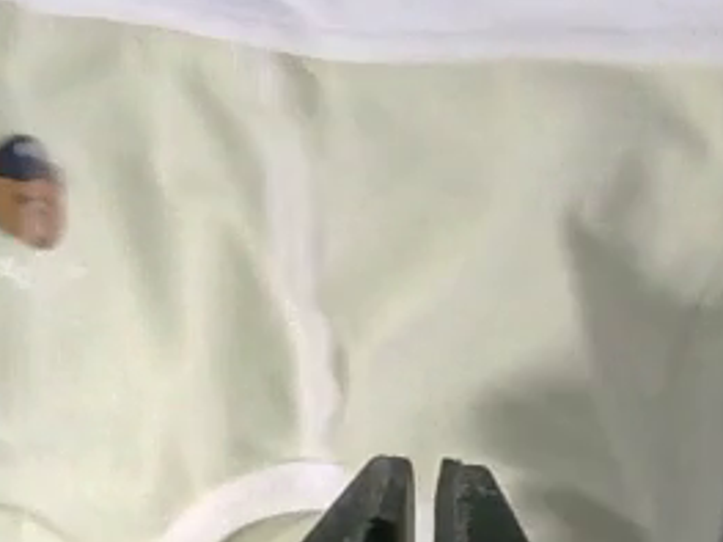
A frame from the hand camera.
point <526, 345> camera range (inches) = 6
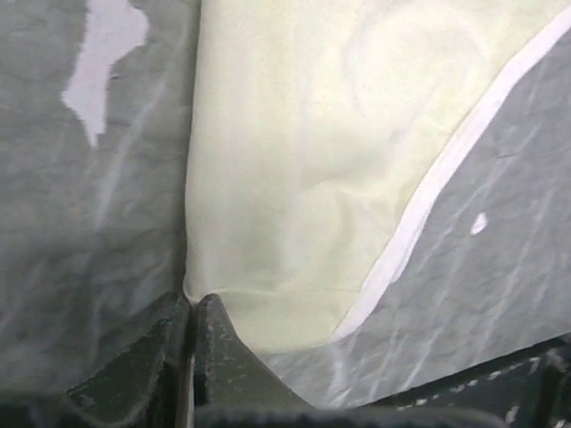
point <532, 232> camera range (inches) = 11
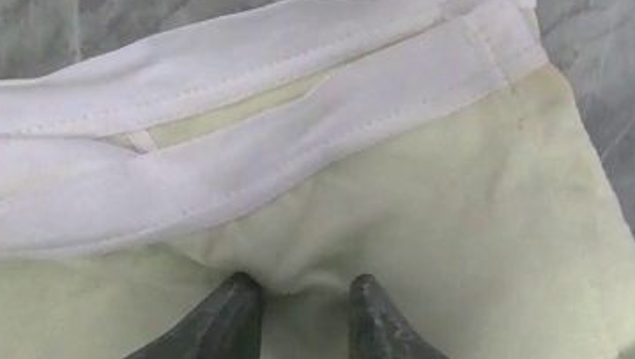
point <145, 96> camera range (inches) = 5
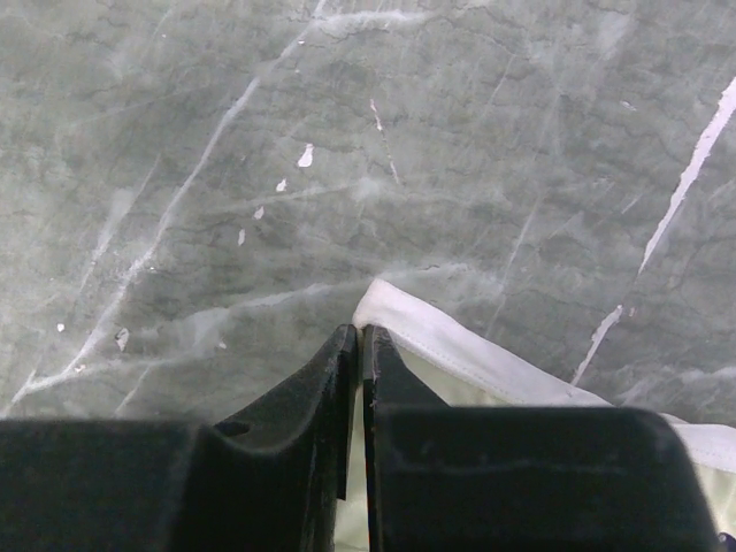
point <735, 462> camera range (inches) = 6
